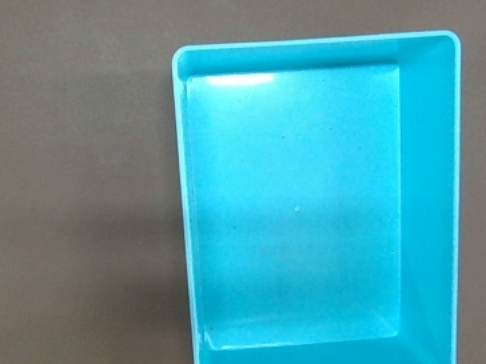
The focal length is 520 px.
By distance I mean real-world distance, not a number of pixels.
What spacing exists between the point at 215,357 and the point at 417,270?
22.9 cm

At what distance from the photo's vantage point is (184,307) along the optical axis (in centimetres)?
54.7

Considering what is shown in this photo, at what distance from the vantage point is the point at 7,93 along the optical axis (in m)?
0.509

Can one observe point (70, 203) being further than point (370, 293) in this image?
No

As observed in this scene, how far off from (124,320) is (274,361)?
16.5 cm

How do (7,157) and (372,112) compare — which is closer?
(7,157)

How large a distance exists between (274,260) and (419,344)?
17.2 centimetres

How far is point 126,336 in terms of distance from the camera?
1.781 feet

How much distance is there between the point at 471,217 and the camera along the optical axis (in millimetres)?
573

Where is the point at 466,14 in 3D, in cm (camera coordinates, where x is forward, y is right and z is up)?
(55.3, 22.6, 17.0)

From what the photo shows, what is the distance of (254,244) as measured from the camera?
0.549 m

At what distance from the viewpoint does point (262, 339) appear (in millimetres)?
560

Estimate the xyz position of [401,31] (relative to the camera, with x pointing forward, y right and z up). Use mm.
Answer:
(547, 159, 152)

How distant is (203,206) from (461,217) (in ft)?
0.911

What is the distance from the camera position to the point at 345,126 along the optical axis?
0.549 meters

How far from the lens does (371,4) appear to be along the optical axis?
0.542 m
